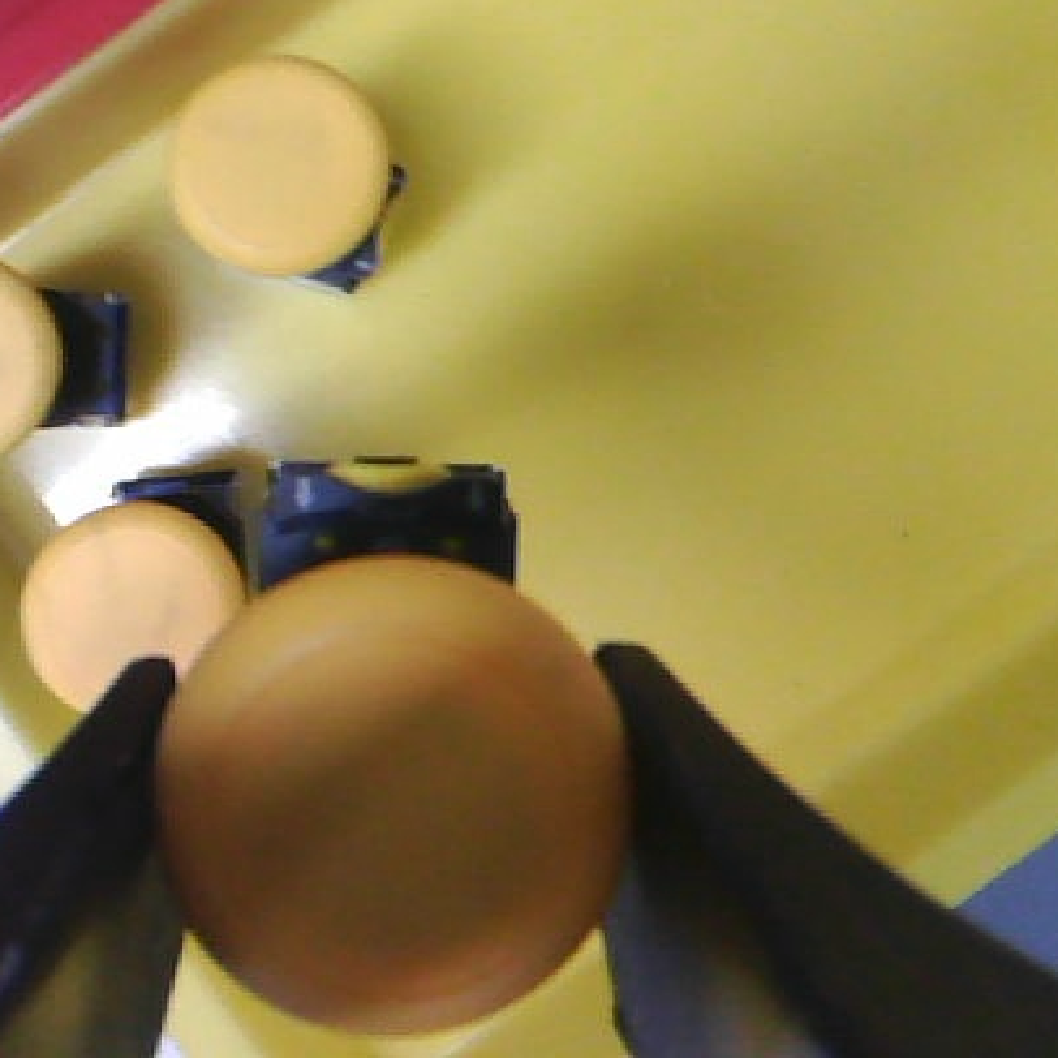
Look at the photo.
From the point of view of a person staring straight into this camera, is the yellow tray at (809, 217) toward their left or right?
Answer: left
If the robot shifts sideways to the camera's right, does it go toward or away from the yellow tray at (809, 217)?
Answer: toward
